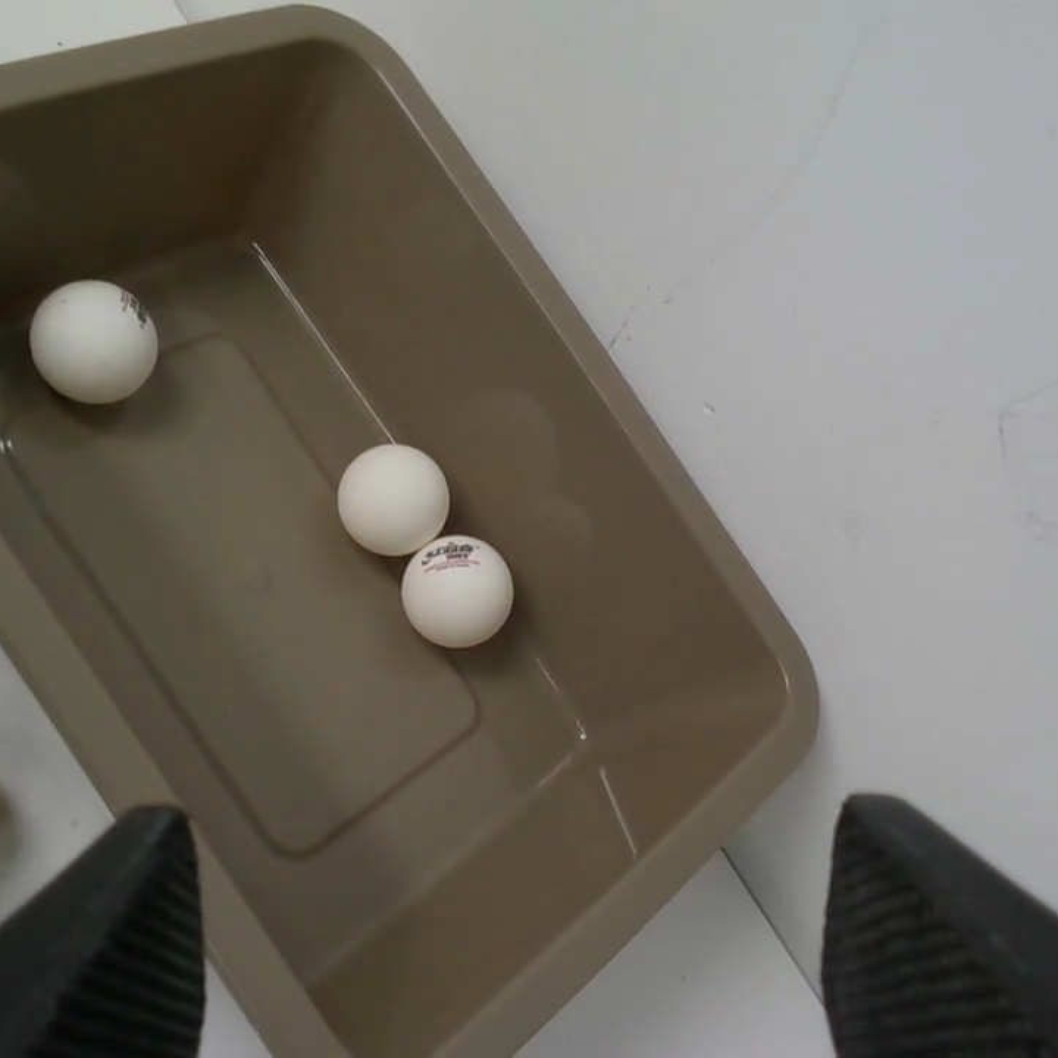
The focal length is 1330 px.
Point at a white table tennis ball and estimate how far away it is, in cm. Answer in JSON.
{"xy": [88, 335], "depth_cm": 42.8}
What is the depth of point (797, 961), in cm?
52.5
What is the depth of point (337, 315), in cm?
51.1
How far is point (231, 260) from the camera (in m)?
0.511
